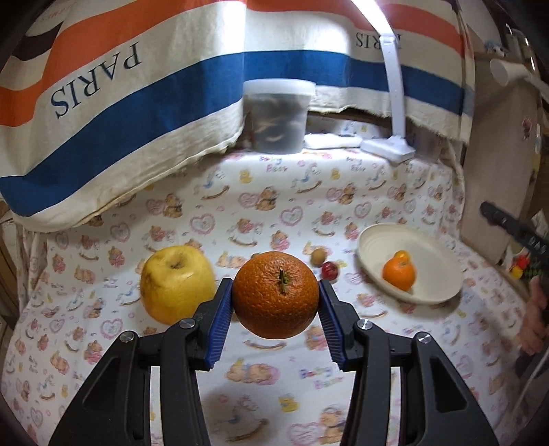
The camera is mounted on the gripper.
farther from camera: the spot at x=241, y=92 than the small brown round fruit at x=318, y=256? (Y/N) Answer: N.
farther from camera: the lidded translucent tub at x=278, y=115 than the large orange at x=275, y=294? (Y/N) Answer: Y.
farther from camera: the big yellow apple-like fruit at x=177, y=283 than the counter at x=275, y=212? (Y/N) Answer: N.
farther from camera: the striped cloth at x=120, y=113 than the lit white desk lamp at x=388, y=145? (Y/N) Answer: N.
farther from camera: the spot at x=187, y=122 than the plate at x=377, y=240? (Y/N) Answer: N.
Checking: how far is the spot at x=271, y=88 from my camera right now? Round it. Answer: I'd say 23 centimetres.
